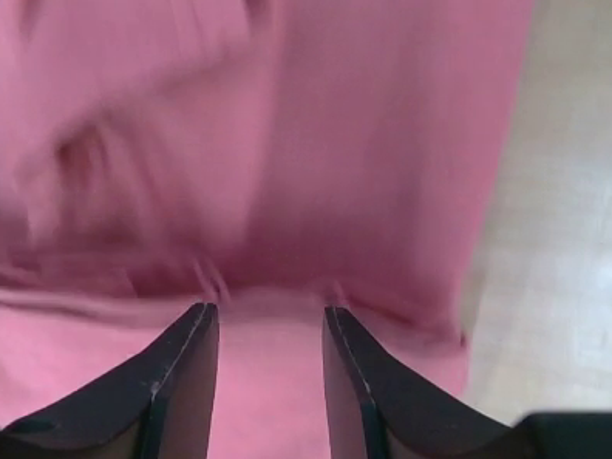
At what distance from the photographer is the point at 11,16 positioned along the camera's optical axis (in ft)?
0.59

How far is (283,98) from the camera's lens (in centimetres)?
16.7

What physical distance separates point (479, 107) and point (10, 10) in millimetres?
139

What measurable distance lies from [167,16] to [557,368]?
0.493ft

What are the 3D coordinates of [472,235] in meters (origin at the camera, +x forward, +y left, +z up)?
(0.166, -0.045, -0.002)

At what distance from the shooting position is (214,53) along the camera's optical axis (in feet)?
0.54

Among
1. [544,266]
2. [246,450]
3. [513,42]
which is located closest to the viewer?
[513,42]

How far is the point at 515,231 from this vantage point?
17.1 centimetres

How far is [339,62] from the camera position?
161 mm

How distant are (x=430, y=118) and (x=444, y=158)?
0.036 ft

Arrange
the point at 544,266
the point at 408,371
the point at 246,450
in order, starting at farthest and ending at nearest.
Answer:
the point at 246,450 > the point at 544,266 > the point at 408,371

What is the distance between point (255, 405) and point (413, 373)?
0.351ft

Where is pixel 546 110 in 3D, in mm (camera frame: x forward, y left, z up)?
(160, -62, 31)

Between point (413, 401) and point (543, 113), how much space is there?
0.10 m

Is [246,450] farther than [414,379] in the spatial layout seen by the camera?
Yes

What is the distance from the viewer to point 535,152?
0.537ft

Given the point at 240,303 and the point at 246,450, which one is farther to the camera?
the point at 246,450

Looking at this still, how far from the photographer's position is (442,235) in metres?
0.17

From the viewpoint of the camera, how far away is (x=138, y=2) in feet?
0.55

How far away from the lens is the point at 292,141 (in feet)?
0.56

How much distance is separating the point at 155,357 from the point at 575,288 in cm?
12.3

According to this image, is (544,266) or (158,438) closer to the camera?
(158,438)

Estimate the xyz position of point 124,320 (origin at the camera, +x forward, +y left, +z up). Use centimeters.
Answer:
(18.6, 5.7, -2.9)
